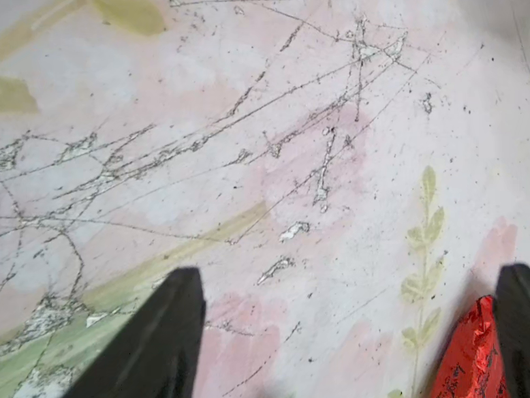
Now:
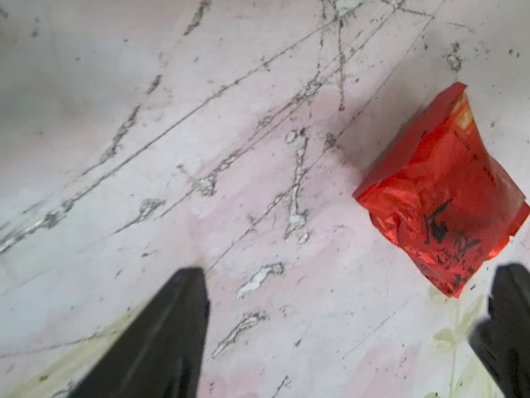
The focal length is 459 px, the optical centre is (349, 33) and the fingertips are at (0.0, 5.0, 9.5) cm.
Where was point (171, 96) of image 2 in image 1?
[267, 86]
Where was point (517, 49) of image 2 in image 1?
[469, 107]
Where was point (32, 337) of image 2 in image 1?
[167, 224]
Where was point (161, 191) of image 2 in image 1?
[251, 146]
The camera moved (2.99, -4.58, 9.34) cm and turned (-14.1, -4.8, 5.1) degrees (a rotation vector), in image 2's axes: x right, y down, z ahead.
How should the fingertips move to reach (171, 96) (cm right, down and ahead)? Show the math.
In image 1: (267, 86)
Lens distortion: small
Without the rotation = (267, 86) rotated by (14.1, 4.8, -5.1) degrees = (306, -22)
Parallax in x = 306 − 171 = 135 px
Pixels from centre = 306 − 349 = -43 px
Depth = (focal length × move right − pixels from centre × move ahead) / parallax = (459 × 2.99 − (-43) × 9.34) / 135 = (1372.41 − (-401.62)) / 135 = 1774.03 / 135 = 13.1 cm
Right of the camera = (x − centre x) × depth / focal length = (171 − 349) × 13.1 / 459 = -5.1 cm
Down from the camera = (y − centre y) × depth / focal length = (96 − 33) × 13.1 / 459 = 1.8 cm
From the fingertips = (right, down, depth) − fingertips = (-5.1, 1.8, 13.1) − (0.0, 5.0, 9.5) = (-5.1, -3.2, 3.6) cm
Between the fingers? no
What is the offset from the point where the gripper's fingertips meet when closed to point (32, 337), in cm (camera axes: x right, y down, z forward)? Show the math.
In image 1: (167, 224)
Lens distortion: small
Without the rotation = (167, 224) rotated by (14.1, 4.8, -5.1) degrees = (232, 110)
Parallax in y = 110 − 337 = -227 px
Pixels from centre = 110 − 33 = 77 px
Depth = (focal length × move down − pixels from centre × move ahead) / parallax = (459 × (-4.58) − 77 × 9.34) / (-227) = (-2102.22 − 719.18) / (-227) = -2821.4 / (-227) = 12.4 cm
Right of the camera ≈ -8.6 cm
Down from the camera ≈ 7.7 cm
From the fingertips = (right, down, depth) − fingertips = (-8.6, 7.7, 12.4) − (0.0, 5.0, 9.5) = (-8.6, 2.7, 2.9) cm
Between the fingers? no
